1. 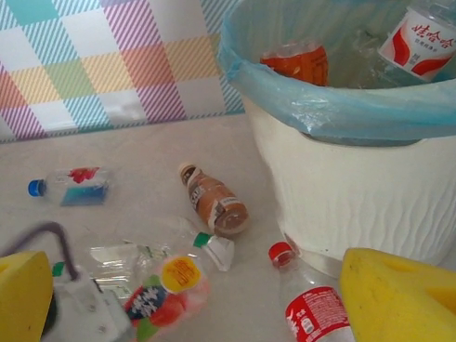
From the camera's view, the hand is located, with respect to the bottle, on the left.
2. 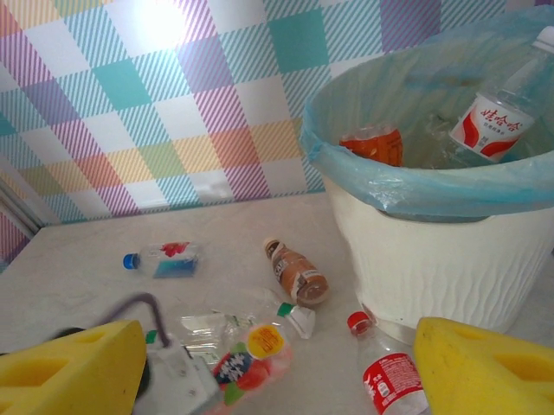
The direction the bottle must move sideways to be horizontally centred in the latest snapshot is left.
